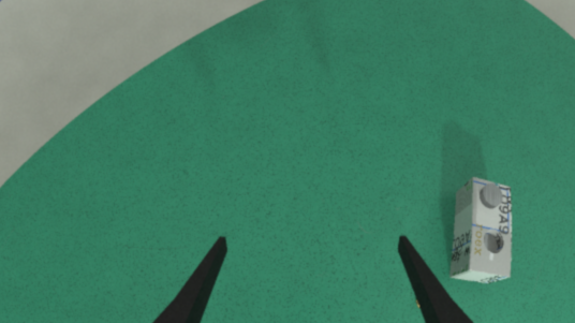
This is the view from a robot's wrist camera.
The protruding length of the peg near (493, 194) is 0.6 centimetres.
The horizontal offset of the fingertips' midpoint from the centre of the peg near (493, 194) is 14.7 centimetres.
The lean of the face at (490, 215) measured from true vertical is 90°.
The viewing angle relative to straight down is 28°.
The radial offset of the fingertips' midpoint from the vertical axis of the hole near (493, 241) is 13.7 centimetres.
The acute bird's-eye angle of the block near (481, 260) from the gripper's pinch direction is 76°.
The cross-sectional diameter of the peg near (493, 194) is 1.9 centimetres.
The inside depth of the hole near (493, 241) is 0.9 centimetres.
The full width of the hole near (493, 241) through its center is 1.9 centimetres.
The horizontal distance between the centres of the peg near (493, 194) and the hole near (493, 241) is 3.5 centimetres.
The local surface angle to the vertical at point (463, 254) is 0°.
